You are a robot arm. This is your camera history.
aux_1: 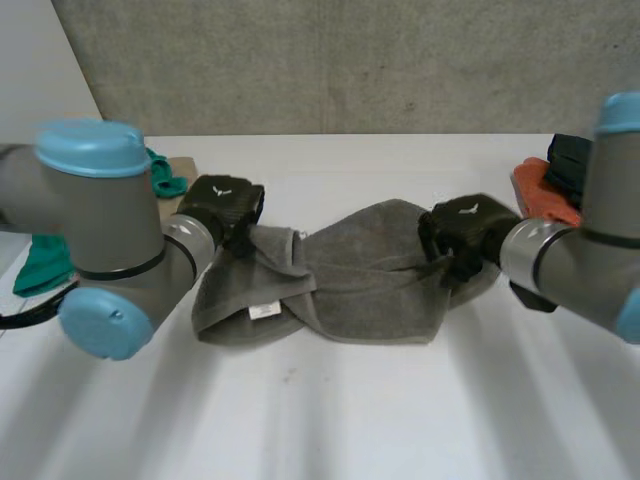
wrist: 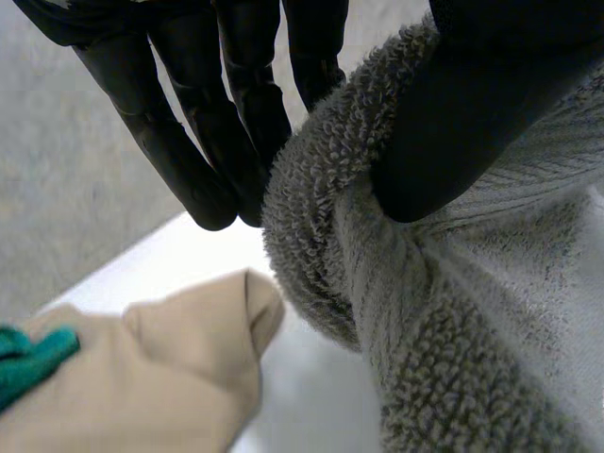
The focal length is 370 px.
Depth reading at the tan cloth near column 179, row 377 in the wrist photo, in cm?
22.4 cm

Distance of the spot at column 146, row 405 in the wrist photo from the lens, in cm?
21.7 cm

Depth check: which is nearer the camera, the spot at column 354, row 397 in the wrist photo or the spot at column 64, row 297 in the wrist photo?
the spot at column 354, row 397 in the wrist photo

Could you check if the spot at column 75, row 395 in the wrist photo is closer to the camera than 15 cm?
no

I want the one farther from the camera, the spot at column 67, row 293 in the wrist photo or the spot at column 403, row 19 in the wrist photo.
the spot at column 403, row 19 in the wrist photo

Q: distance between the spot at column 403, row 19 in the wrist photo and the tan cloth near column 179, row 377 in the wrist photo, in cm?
79.0 cm

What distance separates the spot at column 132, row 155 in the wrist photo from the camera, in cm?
57.1 cm

